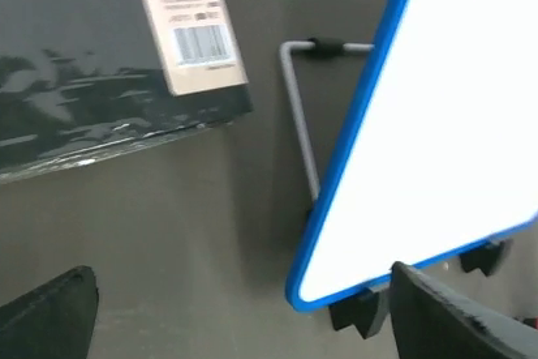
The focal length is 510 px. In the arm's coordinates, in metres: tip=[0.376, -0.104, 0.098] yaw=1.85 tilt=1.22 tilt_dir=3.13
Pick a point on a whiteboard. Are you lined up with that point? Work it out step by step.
Whiteboard: pixel (512, 34)
Where the gripper would land if it went straight down: (118, 296)
Gap right in the image ≈ 0.139 m
Gap up in the image ≈ 0.120 m
Image right, in the arm's axes = (cos(yaw), sin(yaw)) = (cos(1.85), sin(1.85)) = (-0.276, 0.961)
Image up, in the arm's axes = (-sin(yaw), cos(yaw)) = (-0.961, -0.276)
Move = gap right × image right + gap up × image up = 0.139 × (-0.276, 0.961) + 0.120 × (-0.961, -0.276) = (-0.154, 0.100) m
Goal = tip + move = (0.376, -0.104) + (-0.154, 0.100) = (0.222, -0.004) m
Length of the move = √((-0.154)² + 0.100²) = 0.184 m
Lined up (within 0.02 m)? 0.184 ≥ 0.02, so no
